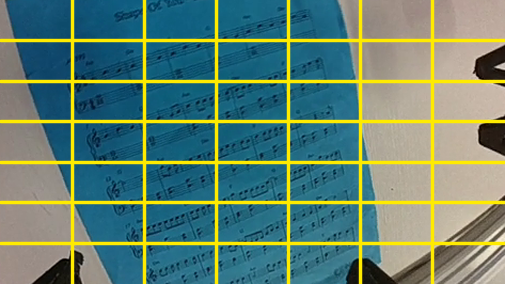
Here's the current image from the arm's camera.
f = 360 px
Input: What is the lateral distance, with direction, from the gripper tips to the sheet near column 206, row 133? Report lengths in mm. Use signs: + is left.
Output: 7
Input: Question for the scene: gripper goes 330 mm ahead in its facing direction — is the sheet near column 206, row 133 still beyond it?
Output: No
